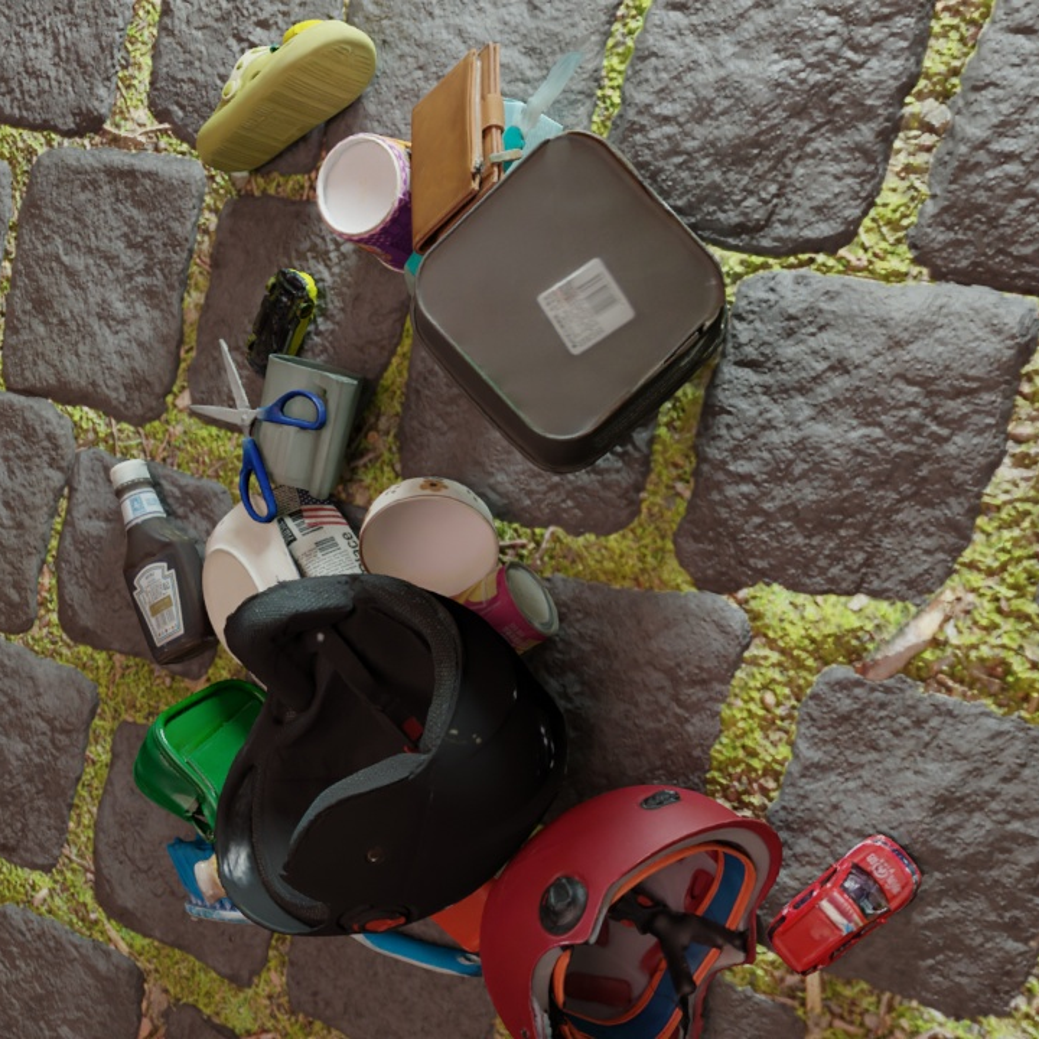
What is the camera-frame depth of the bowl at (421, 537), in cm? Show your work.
Opposite edges: (359, 539), (498, 539)
Physical span across the view ≈ 11.4 cm
Apparent span = 498 − 359 = 139 px
Focal length ≈ 1320 px
Distance = focal length × physical span ÷ apparent span = 1320 × 11.4 ÷ 139 = 108.3 cm
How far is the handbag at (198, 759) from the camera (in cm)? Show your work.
Opposite edges: (253, 683), (198, 832)
Physical span across the view ≈ 14.0 cm
Apparent span = √((253 − 198)² + (832 − 683)²) = 159 px
Distance = focal length × physical span ÷ apparent span = 1320 × 14.0 ÷ 159 = 116.2 cm
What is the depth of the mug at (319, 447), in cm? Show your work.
Opposite edges: (319, 362), (283, 486)
Physical span across the view ≈ 11.0 cm
Apparent span = √((319 − 283)² + (486 − 362)²) = 129 px
Distance = focal length × physical span ÷ apparent span = 1320 × 11.0 ÷ 129 = 112.6 cm
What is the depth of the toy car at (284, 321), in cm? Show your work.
Opposite edges: (299, 270), (261, 374)
Physical span across the view ≈ 9.9 cm
Apparent span = √((299 − 261)² + (374 − 270)²) = 111 px
Distance = focal length × physical span ÷ apparent span = 1320 × 9.9 ÷ 111 = 117.7 cm
